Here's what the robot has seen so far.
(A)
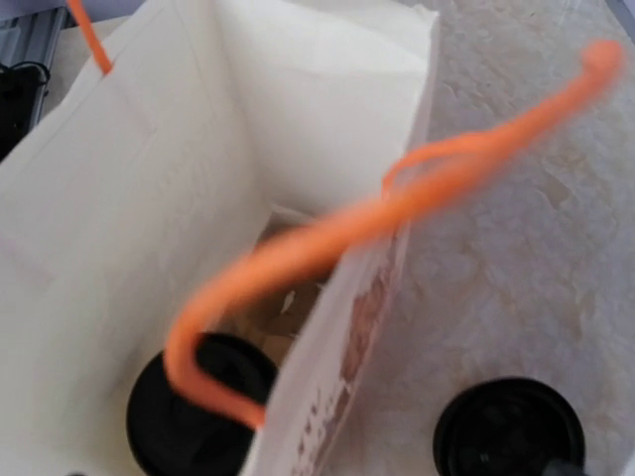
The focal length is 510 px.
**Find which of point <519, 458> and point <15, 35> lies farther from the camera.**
Point <15, 35>.

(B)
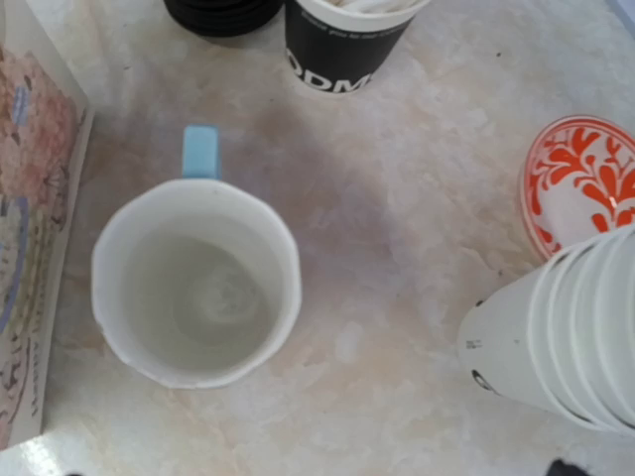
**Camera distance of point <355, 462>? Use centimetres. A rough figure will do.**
29 cm.

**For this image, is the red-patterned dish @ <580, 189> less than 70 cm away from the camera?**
Yes.

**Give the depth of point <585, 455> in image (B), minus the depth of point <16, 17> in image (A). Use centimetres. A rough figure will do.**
-29 cm.

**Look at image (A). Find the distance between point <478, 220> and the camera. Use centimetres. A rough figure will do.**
43 cm.

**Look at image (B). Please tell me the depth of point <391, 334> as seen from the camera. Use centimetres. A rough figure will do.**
31 cm.

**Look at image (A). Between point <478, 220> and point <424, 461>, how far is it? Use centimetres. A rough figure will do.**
21 cm.

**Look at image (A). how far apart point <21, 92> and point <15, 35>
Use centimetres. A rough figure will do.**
14 cm.

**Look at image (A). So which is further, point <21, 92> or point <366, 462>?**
Point <21, 92>.

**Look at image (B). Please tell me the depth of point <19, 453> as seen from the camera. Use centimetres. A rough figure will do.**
26 cm.

